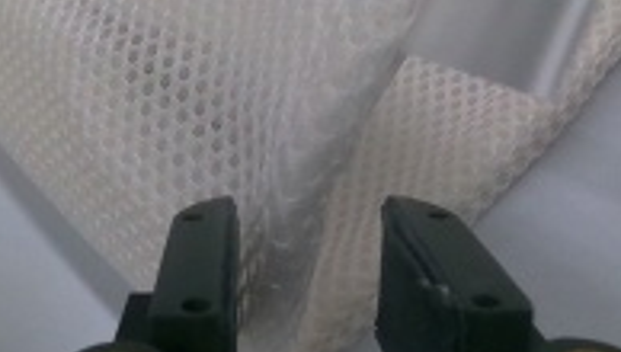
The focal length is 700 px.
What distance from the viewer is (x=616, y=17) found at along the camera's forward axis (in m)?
0.182

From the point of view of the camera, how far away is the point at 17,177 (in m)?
0.193

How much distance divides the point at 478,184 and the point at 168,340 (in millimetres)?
101

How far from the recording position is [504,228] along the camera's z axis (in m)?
0.159

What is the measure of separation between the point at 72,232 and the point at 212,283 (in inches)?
4.39

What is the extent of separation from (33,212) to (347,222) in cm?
8.9

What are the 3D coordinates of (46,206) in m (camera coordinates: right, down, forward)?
(-0.072, 0.008, 0.184)

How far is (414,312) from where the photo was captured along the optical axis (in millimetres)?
85

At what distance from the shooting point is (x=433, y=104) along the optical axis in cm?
16.9

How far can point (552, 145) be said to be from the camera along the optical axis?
17.3 centimetres

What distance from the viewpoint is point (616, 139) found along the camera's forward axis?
171 mm

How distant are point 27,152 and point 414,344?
5.36 inches

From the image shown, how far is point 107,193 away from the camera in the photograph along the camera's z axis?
6.37 inches

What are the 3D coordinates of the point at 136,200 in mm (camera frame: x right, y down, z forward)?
(-40, 6, 157)

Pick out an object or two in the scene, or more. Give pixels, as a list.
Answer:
- grey tag (504, 30)
- cloth (184, 24)
